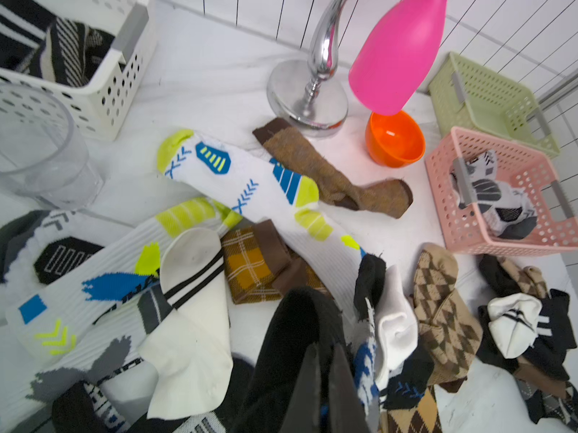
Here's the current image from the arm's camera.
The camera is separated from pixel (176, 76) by 379 millimetres.
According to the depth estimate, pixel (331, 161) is 402 millimetres from the camera.
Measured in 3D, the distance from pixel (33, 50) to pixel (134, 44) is 85 millimetres.
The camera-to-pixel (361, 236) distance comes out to 365 millimetres.
